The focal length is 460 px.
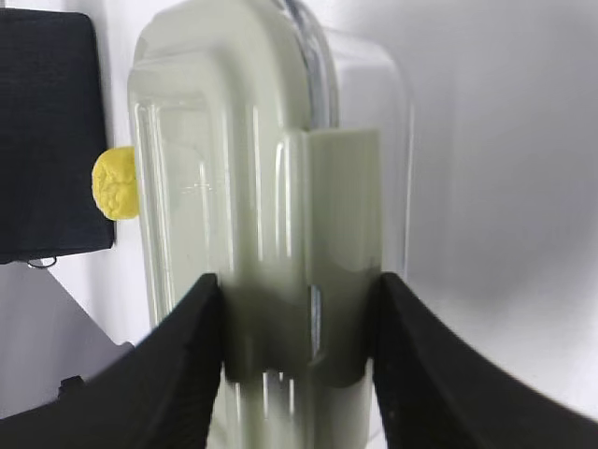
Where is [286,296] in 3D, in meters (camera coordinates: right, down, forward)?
(-0.003, 0.019, 0.097)

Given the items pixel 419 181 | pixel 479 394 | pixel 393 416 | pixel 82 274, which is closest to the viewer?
pixel 479 394

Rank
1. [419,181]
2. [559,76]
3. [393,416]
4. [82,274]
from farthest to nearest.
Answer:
[82,274] > [419,181] > [559,76] > [393,416]

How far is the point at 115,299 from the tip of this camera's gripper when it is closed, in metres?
0.468

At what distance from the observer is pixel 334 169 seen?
93 mm

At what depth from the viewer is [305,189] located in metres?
0.091

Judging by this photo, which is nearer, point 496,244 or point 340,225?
point 340,225

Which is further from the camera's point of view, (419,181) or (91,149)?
(91,149)

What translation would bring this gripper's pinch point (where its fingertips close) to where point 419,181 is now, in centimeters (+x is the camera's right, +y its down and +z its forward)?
(4.8, -3.6, 6.3)

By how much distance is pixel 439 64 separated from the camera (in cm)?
16.9

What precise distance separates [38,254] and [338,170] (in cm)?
44.9

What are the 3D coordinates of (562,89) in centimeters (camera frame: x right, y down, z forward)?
(7.8, -3.6, 13.9)

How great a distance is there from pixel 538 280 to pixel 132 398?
135 mm

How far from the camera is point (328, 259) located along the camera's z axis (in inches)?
3.77

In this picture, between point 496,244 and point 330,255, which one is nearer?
point 330,255

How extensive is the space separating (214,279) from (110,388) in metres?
0.043

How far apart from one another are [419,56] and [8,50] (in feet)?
1.239

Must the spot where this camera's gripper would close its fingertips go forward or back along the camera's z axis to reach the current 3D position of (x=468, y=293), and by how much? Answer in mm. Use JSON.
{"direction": "forward", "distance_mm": 53}

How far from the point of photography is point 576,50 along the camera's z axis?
134 mm

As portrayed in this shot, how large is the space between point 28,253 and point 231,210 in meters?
0.427

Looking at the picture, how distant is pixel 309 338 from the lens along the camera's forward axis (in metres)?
0.098

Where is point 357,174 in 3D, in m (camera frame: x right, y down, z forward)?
(0.012, -0.007, 0.096)

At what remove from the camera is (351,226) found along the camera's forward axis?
0.097 m

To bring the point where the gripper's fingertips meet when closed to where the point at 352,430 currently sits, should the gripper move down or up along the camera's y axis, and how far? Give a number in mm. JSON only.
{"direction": "down", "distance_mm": 27}

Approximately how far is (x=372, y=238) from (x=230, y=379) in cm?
4.9

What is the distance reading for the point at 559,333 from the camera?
15.1 centimetres

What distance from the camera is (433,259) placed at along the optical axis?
18.5 cm
